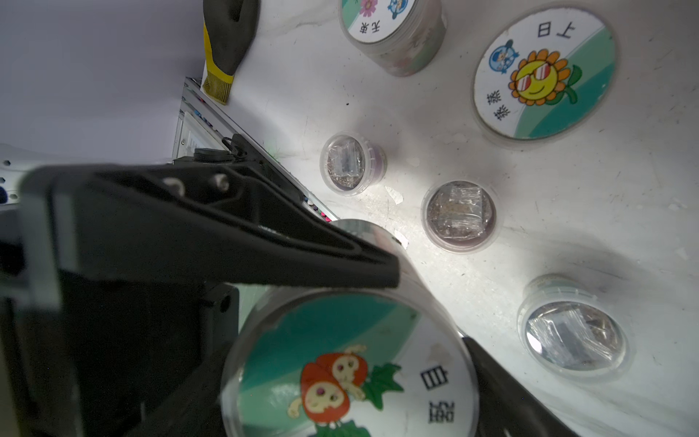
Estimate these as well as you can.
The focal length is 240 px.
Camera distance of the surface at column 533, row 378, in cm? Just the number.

26.6

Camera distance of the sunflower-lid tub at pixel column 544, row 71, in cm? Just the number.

16.2

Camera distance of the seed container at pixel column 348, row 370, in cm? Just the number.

7.5

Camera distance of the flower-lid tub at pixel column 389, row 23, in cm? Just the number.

21.0

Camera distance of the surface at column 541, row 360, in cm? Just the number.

20.9

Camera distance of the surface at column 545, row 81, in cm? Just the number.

16.3

